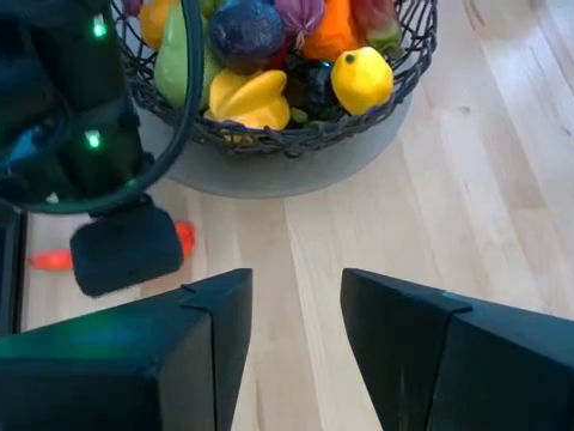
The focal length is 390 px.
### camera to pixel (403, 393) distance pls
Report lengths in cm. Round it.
Around 8 cm.

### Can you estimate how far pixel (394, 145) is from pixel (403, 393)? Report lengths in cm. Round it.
Around 39 cm.

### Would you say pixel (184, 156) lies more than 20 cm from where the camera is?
Yes.

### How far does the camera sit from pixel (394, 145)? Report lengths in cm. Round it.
Around 44 cm.

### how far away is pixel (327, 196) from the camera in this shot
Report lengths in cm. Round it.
Around 41 cm.

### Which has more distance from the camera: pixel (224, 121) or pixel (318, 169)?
Pixel (318, 169).

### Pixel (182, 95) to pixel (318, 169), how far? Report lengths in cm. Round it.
Around 16 cm.

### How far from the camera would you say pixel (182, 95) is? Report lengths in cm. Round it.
Around 33 cm.

